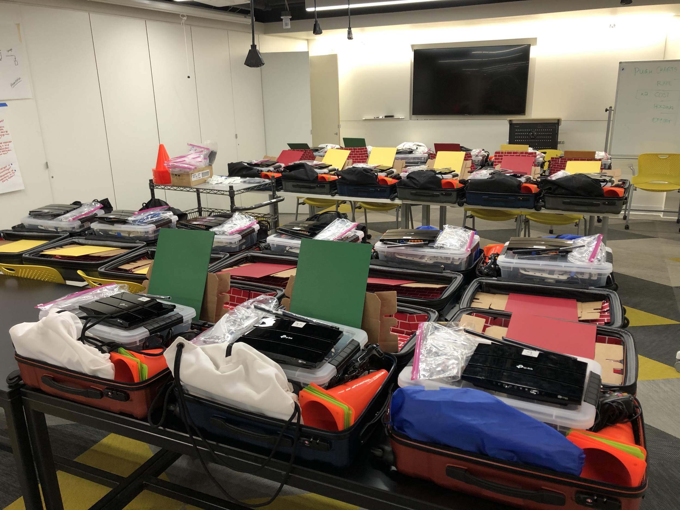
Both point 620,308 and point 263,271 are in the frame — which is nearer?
point 620,308

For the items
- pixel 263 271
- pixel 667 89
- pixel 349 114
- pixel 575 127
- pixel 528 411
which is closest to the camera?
pixel 528 411

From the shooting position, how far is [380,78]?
8234 millimetres

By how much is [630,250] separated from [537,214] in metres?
1.64

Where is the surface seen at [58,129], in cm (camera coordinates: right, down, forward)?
(-282, -126, 471)

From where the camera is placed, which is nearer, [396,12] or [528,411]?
[528,411]

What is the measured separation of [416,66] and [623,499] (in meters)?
7.98

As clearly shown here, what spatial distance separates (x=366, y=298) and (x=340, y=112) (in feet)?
26.0

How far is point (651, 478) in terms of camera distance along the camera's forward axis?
6.13ft

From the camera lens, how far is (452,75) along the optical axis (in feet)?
25.3

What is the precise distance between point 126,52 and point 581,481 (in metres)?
5.97

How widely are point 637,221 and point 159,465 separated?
670cm

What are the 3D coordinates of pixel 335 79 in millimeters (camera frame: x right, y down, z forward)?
(-71, -2933, 7867)

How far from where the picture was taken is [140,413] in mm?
1102

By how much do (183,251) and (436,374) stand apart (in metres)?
0.96

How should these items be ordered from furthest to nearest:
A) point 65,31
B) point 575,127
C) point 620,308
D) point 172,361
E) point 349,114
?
point 349,114, point 575,127, point 65,31, point 620,308, point 172,361

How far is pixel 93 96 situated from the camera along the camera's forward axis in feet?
16.5

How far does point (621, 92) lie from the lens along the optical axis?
6195mm

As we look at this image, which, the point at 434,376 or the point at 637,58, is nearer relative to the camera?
the point at 434,376

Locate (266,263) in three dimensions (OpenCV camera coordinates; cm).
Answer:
(-34, 4, 217)

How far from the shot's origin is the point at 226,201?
6793 millimetres

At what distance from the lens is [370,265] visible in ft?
6.08

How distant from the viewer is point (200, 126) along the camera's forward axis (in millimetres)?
6328
